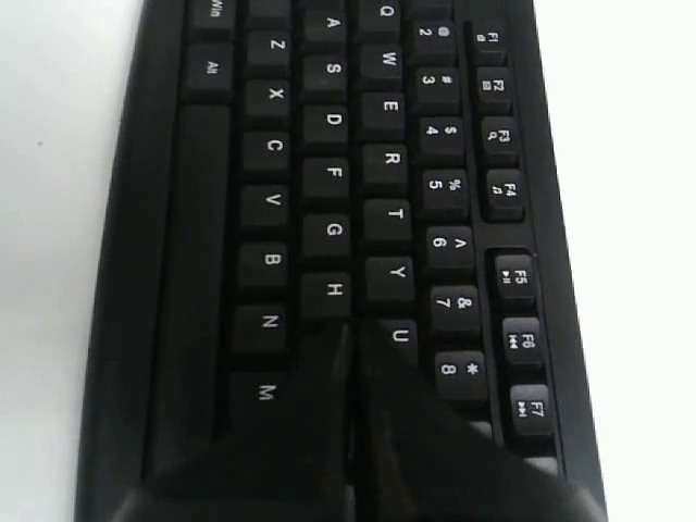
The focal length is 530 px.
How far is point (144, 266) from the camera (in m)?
0.163
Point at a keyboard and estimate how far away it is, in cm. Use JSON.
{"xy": [332, 160], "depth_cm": 17.2}
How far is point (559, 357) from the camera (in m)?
0.159
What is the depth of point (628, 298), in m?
0.187
